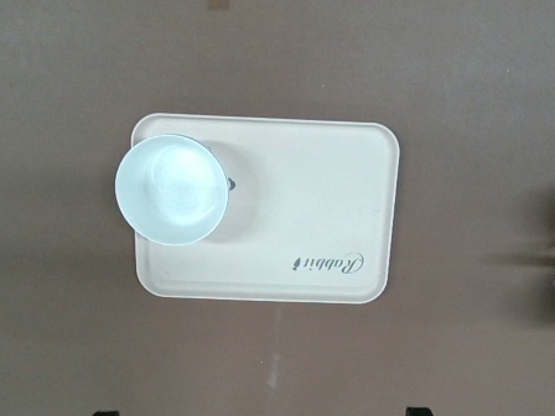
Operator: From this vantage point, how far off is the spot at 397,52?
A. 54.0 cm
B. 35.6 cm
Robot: A
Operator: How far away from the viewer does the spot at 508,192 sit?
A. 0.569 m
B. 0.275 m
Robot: A
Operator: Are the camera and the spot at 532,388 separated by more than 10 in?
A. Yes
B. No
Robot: A
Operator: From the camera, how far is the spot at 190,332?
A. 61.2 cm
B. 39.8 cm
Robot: A
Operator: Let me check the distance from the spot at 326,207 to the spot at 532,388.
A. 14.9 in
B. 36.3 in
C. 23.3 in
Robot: A
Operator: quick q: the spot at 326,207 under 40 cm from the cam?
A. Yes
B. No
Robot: B
